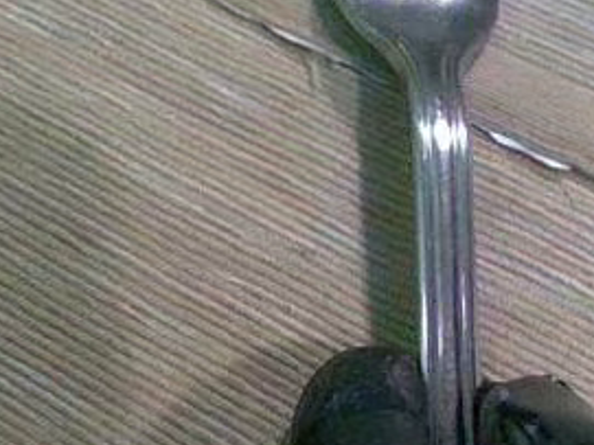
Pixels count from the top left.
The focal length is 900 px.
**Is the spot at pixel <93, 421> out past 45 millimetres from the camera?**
Yes

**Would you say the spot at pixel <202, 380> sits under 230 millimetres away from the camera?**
Yes

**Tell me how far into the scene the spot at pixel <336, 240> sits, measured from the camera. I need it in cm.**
11.2 centimetres

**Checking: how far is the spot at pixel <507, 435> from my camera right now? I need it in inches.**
3.2 inches

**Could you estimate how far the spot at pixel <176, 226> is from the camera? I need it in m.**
0.115 metres

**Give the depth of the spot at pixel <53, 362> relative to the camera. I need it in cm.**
10.9 centimetres

